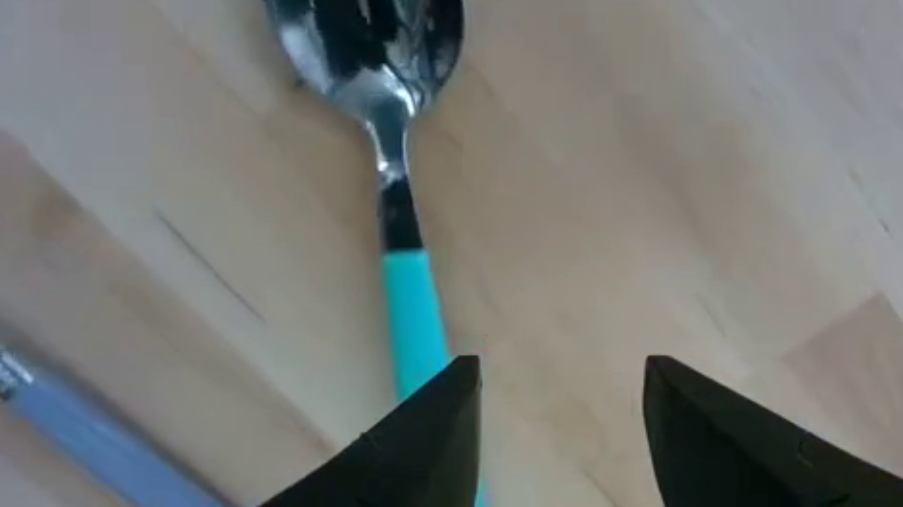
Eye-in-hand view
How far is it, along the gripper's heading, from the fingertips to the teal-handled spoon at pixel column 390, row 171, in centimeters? 4 centimeters
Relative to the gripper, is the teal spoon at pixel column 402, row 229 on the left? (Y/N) Y
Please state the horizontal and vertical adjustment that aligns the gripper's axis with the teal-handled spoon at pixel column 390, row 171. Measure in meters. 0.04 meters to the left, 0.03 meters up
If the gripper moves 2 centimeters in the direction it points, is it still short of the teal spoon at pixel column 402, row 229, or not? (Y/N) Y
